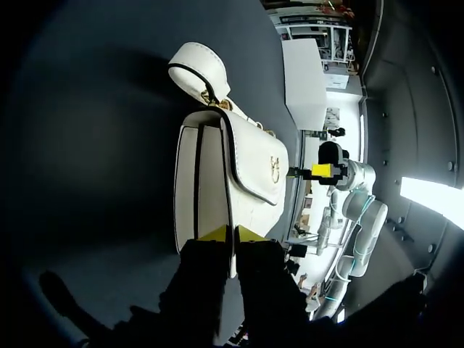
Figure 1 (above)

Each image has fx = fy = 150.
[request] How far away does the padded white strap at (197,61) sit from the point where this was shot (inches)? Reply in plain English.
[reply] Depth: 3.2 inches.
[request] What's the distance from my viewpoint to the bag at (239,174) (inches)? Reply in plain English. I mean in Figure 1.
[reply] Somewhere near 4.2 inches.
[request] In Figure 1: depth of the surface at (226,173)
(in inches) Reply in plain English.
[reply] It's roughly 4.1 inches from the lens.
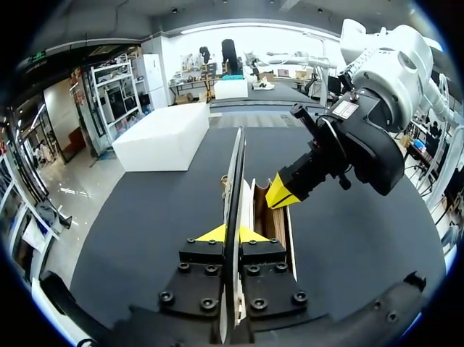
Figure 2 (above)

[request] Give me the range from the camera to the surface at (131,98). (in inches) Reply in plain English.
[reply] Roughly 115.5 inches.
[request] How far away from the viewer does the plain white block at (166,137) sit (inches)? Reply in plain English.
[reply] 17.6 inches.
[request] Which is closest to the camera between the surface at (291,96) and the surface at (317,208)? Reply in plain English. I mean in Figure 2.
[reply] The surface at (317,208) sits closer.
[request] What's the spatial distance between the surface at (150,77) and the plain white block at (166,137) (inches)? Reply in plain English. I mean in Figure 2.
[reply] It comes to 184.7 inches.
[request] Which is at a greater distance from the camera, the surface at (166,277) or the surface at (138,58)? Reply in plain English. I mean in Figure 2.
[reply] That's the surface at (138,58).
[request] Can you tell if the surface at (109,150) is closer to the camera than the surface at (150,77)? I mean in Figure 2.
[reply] yes
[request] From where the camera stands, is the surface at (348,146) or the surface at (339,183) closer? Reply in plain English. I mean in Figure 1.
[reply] I'd say the surface at (339,183).
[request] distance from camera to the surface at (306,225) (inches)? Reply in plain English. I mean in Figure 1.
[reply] The surface at (306,225) sits about 159.1 inches away.
